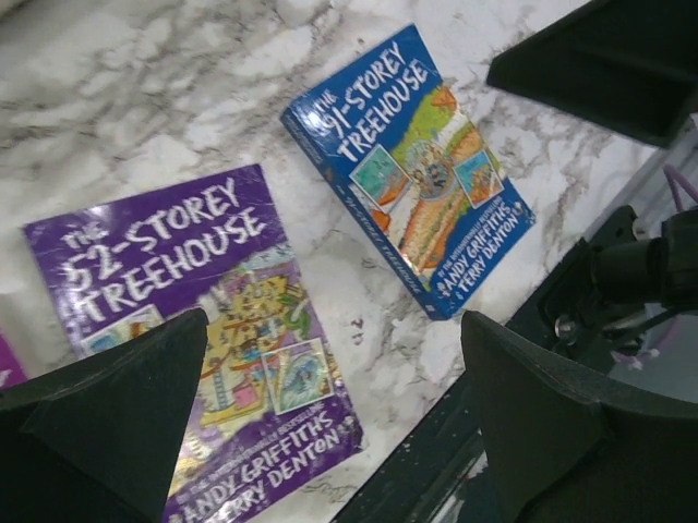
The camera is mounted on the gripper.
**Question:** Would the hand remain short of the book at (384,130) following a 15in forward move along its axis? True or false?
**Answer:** False

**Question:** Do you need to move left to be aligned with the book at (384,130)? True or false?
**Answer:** False

